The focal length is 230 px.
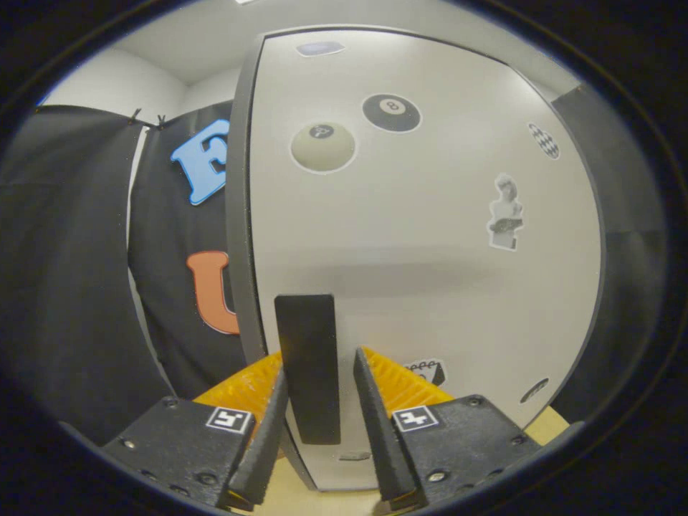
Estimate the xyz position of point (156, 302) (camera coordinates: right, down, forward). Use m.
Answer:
(-0.742, 0.208, 0.679)

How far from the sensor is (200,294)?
0.71 metres

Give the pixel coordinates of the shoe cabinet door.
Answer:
(426, 236)

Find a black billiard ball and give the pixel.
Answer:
[391, 112]

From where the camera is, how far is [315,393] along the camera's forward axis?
0.392 ft

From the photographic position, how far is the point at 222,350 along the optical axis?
2.294ft

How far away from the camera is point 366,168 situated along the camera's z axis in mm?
140

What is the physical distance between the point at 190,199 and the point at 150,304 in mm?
521

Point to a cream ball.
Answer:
(322, 147)

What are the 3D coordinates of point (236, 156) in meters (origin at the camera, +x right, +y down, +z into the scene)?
(-0.078, -0.088, 0.142)

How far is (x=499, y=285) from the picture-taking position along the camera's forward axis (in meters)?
0.15

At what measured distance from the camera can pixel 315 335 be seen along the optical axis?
0.12m

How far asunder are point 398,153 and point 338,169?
44 mm

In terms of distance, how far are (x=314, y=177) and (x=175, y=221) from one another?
0.83 m

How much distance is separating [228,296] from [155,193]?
0.60m

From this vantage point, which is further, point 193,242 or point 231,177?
point 193,242

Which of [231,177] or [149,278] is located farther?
[149,278]

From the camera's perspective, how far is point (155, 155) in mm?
661

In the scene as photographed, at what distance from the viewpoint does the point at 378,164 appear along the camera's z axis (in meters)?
0.14
